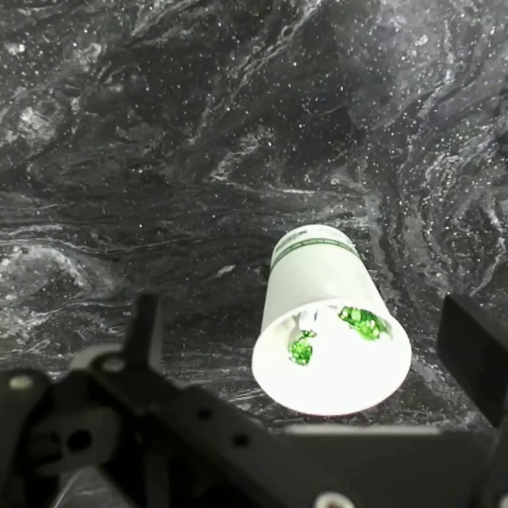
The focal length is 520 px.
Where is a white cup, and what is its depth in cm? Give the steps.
Position in the image: (319, 274)
Edge pixels: (263, 309), (408, 337)
Apparent size = sqrt((408 - 263)^2 + (337 - 309)^2) = 148 px
Physical size ≈ 8.6 cm
Distance from the camera = focal length * physical size / apparent size = 520 * 8.6 / 148 = 30.2 cm
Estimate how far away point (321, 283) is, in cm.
30.3
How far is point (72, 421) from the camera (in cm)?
11.1
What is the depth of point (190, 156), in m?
0.36
